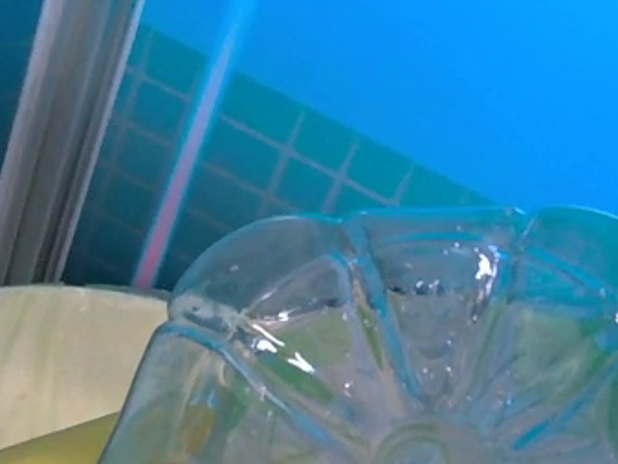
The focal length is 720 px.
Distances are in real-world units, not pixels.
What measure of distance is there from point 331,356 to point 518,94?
13.23 inches

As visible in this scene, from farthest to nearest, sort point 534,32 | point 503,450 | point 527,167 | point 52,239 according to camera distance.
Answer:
point 52,239
point 527,167
point 534,32
point 503,450

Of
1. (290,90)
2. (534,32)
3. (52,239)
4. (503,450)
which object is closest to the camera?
(503,450)

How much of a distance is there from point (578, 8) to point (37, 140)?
1.110 feet

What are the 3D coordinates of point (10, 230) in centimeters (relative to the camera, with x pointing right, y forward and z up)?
(-19.5, 50.2, 0.3)

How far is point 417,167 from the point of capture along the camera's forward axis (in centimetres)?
42.9

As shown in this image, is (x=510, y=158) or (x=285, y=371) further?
(x=510, y=158)

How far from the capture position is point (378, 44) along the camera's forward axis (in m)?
0.411

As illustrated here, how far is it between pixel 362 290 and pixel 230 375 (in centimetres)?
2.0

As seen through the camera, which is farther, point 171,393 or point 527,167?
point 527,167

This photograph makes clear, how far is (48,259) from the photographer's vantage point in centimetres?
52.6

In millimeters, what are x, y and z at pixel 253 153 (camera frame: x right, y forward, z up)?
(-34, 462, 51)

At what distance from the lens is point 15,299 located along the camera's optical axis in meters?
0.373

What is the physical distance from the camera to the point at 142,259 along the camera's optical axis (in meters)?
0.518

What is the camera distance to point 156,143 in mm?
483

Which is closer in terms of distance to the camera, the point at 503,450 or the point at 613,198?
the point at 503,450

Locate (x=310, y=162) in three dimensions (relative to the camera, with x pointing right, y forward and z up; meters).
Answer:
(0.002, 0.452, 0.044)

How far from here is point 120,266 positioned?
1.727 feet

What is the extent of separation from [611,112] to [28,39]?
339 mm

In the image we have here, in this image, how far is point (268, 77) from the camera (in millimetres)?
442

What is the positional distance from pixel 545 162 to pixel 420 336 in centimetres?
33.5

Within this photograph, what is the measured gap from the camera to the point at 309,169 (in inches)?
17.86

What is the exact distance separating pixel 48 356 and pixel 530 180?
11.05 inches
